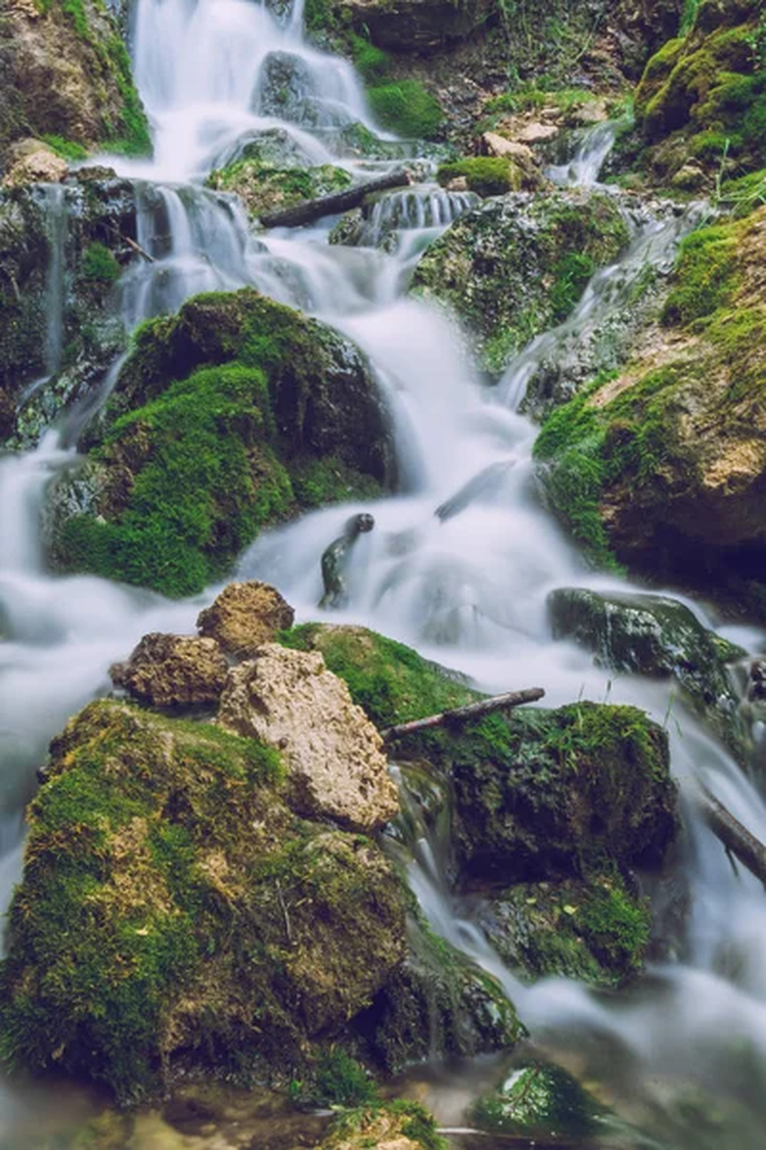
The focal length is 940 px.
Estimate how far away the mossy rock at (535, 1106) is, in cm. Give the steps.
Edges: (473, 1107), (599, 1126)
Physical span ≈ 36.8 cm
Apparent span = √((599 - 473)² + (1126 - 1107)²) = 127 px
Distance from the camera = focal length · physical span / apparent span = 940 · 36.8 / 127 = 272.4 cm
